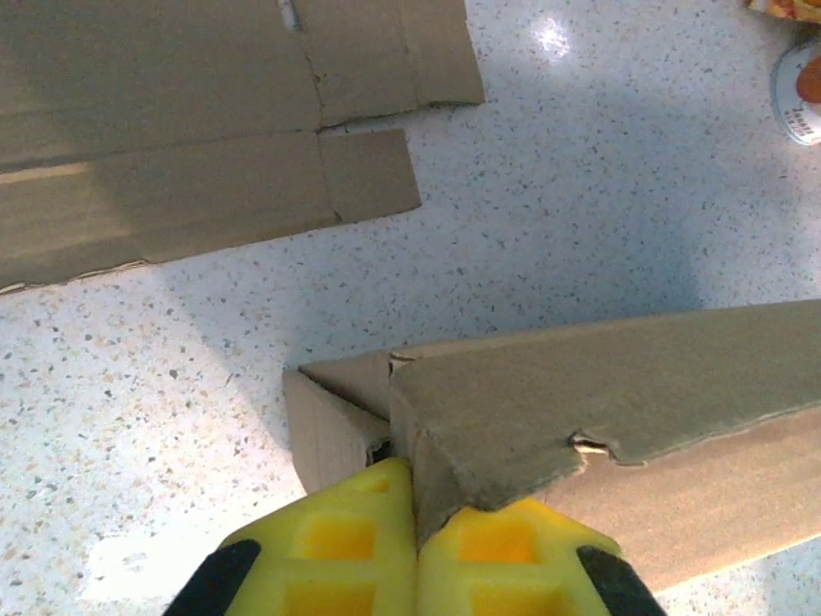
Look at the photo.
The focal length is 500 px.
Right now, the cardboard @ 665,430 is 45 mm from the gripper tips.
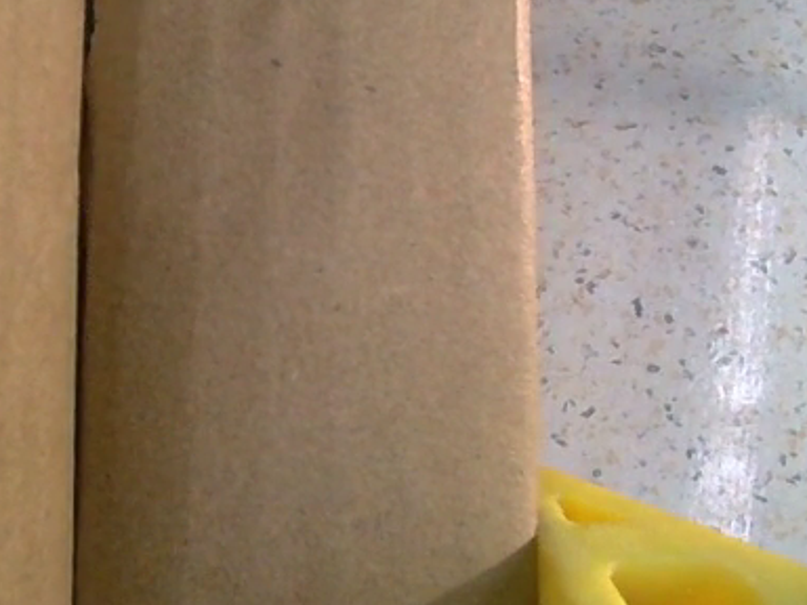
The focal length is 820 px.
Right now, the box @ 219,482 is 27 mm from the gripper tips.
